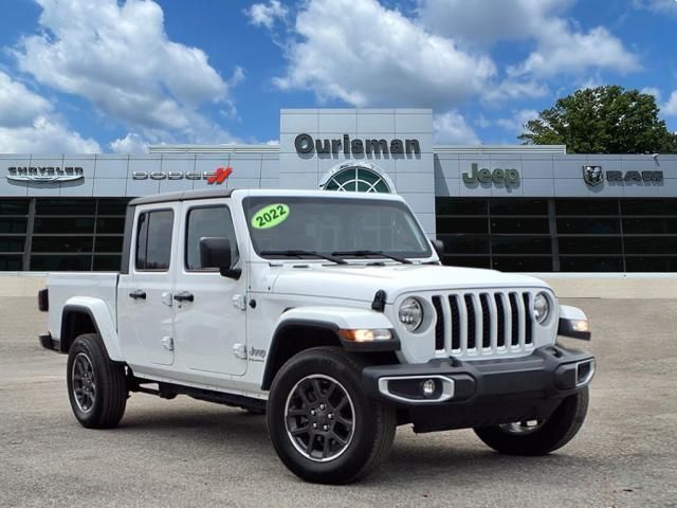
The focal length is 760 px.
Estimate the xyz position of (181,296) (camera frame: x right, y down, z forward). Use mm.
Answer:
(-1253, 342, 6039)

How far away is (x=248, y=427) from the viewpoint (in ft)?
24.1

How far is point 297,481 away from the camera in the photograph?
4.89 metres

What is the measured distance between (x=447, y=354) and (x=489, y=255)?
32688mm

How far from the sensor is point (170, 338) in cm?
618

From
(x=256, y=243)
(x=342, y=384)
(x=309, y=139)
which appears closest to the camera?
(x=342, y=384)

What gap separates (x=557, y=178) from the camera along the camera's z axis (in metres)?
37.1

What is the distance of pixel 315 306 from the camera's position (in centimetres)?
491

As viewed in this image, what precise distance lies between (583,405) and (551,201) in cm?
3339

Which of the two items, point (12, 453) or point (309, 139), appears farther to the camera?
point (309, 139)

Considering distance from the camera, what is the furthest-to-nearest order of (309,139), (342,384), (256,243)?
(309,139), (256,243), (342,384)

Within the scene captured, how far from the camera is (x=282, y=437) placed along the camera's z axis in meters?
4.89

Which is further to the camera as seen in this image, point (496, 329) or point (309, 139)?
point (309, 139)

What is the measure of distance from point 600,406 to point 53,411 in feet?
19.8

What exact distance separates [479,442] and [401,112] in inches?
1192

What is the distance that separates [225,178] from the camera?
36.8m

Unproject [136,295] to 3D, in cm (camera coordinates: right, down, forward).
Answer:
(-176, 36, 660)

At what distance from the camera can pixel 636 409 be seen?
324 inches

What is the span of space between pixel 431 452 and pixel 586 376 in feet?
4.84

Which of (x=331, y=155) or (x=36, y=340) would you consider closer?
(x=36, y=340)

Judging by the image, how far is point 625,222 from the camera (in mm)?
37500

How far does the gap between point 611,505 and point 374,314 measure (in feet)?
5.61

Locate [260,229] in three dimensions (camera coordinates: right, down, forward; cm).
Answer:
(-58, -19, 570)
